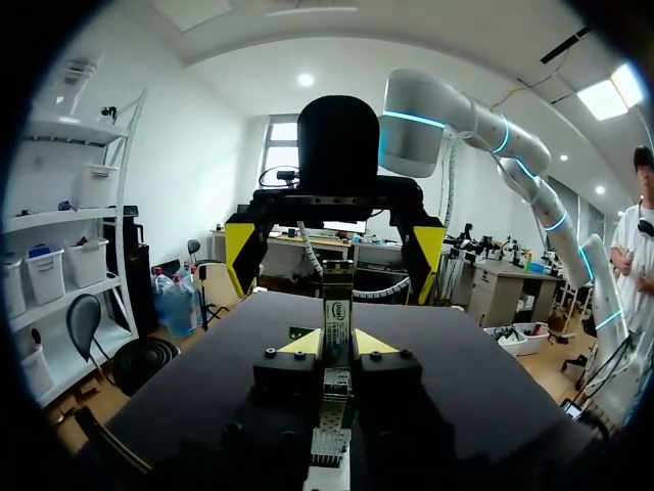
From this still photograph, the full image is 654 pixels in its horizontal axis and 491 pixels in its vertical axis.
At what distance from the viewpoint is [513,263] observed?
220.5cm

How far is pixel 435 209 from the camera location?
282.4cm

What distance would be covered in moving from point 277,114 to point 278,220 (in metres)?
3.466

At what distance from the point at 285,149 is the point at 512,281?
11.258 feet

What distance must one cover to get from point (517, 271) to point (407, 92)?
7.335ft

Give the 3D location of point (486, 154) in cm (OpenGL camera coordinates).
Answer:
(226.6, 143.8, -243.4)

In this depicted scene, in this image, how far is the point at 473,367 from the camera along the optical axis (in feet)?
1.049

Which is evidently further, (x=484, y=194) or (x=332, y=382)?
(x=484, y=194)

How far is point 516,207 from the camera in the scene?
228.3 cm

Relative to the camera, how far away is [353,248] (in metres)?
2.570

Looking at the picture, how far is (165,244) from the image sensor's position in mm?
1748

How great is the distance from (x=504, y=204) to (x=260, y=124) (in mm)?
4058

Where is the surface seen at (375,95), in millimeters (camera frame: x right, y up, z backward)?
(462, 1855, -2071)

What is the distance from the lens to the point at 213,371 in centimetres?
26.4

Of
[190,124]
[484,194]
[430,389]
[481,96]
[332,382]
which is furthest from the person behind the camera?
[484,194]

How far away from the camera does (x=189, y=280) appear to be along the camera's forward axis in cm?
149.1

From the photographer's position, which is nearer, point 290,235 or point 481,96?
point 481,96

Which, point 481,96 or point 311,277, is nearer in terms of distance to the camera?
point 481,96

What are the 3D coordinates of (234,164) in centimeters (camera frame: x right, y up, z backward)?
(-155.9, 130.6, -282.1)

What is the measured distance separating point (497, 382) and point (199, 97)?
3.114 meters

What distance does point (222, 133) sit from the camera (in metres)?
2.327

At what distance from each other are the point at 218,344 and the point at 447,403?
0.417 metres

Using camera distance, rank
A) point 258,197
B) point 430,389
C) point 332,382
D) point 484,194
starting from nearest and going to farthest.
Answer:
1. point 332,382
2. point 258,197
3. point 430,389
4. point 484,194
